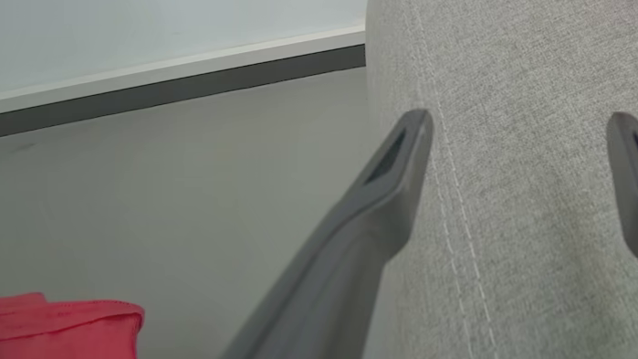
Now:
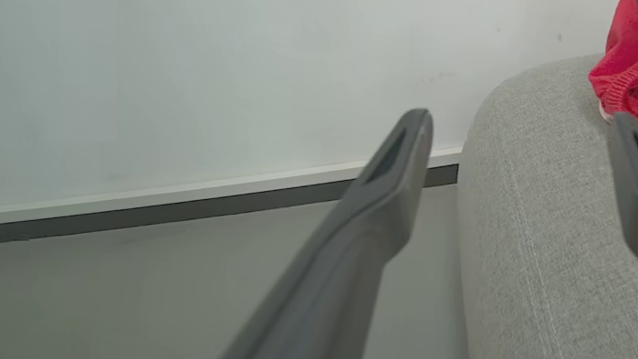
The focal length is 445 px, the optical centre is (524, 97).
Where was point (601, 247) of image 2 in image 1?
[524, 72]
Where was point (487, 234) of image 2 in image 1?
[386, 82]
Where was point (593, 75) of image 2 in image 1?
out of view
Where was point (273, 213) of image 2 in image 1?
[180, 108]
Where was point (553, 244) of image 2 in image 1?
[461, 77]
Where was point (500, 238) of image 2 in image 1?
[399, 83]
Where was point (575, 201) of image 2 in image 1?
[492, 23]
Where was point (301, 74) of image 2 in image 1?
out of view
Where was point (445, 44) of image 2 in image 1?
out of view
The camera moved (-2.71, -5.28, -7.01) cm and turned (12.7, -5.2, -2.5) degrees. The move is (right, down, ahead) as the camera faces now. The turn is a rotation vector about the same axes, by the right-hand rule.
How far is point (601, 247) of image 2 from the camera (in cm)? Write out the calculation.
Match in image 1: (524, 72)
Lens distortion: small
Without the rotation = (524, 72) rotated by (-12.7, 5.2, 2.5) degrees = (564, 172)
Disparity in y = 172 - 247 = -75 px
Pixels from centre = 172 - 97 = 75 px
Depth = (focal length · move down - pixels from centre · move ahead) / disparity = (445 · (-5.28) - 75 · (-7.01)) / (-75) = (-2349.6 - (-525.75)) / (-75) = -1823.85 / (-75) = 24.3 cm
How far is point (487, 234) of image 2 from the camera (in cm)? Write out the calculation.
Match in image 1: (386, 82)
Lens distortion: small
Without the rotation = (386, 82) rotated by (-12.7, 5.2, 2.5) degrees = (426, 176)
Disparity in x = 426 - 487 = -61 px
Pixels from centre = 426 - 524 = -98 px
Depth = (focal length · move right - pixels from centre · move ahead) / disparity = (445 · (-2.71) - (-98) · (-7.01)) / (-61) = (-1205.95 - 686.98) / (-61) = -1892.93 / (-61) = 31.0 cm
